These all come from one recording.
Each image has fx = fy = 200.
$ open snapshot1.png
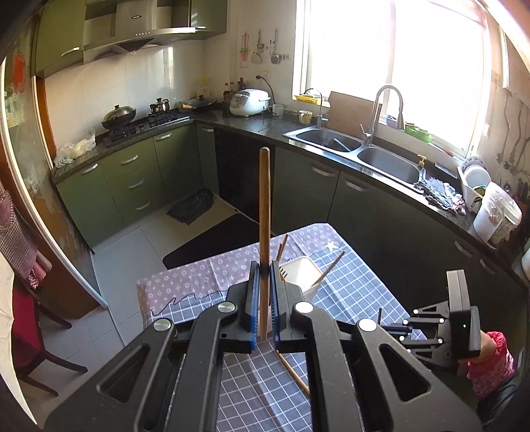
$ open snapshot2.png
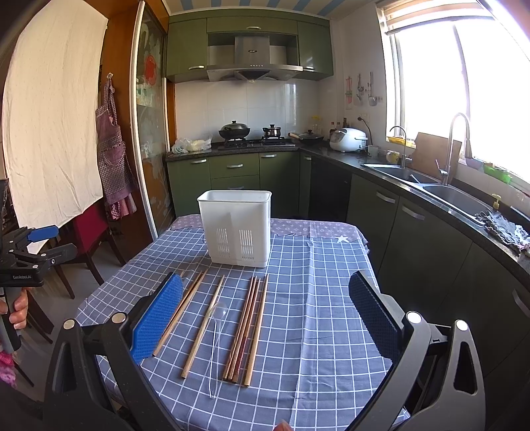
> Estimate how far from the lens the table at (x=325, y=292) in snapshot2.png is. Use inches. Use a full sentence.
The table at (x=325, y=292) in snapshot2.png sits 14.3 in from the camera.
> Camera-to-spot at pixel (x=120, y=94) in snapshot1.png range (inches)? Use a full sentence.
The range from the camera to the spot at pixel (x=120, y=94) in snapshot1.png is 50.2 in.
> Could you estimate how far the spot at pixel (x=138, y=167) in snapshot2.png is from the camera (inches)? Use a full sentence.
From the lens, the spot at pixel (x=138, y=167) in snapshot2.png is about 44.7 in away.
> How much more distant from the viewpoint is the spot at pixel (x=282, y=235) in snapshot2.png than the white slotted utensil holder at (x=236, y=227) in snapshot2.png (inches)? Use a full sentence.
The additional distance from the camera to the spot at pixel (x=282, y=235) in snapshot2.png, beyond the white slotted utensil holder at (x=236, y=227) in snapshot2.png, is 6.5 in.
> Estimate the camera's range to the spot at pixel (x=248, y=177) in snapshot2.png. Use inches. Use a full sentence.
The estimated depth of the spot at pixel (x=248, y=177) in snapshot2.png from the camera is 75.0 in.
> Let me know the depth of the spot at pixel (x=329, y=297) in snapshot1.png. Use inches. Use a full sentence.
As far as I can tell, the spot at pixel (x=329, y=297) in snapshot1.png is 17.8 in from the camera.
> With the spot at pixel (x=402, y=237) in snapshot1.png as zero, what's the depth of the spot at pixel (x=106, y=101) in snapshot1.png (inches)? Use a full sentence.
Compared with the spot at pixel (x=402, y=237) in snapshot1.png, the spot at pixel (x=106, y=101) in snapshot1.png is farther from the lens by 17.2 in.
